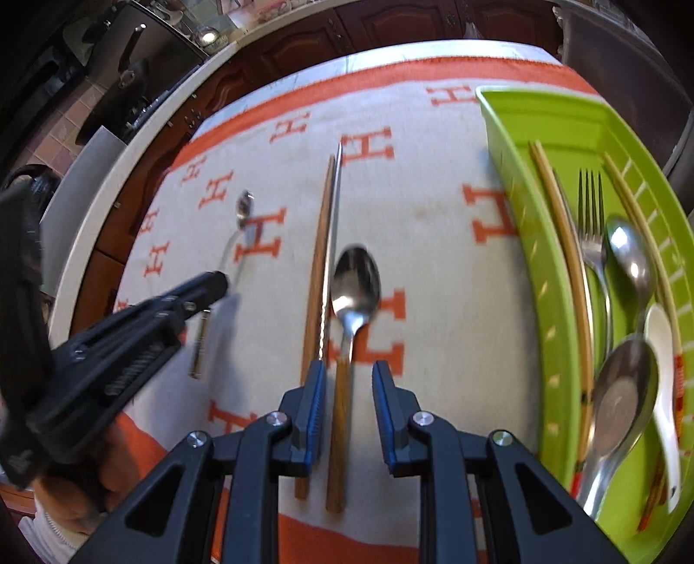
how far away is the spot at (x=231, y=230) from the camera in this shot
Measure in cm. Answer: 21.3 cm.
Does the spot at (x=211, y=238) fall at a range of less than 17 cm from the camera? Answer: No.
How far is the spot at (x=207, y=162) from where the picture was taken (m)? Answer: 0.294 m.
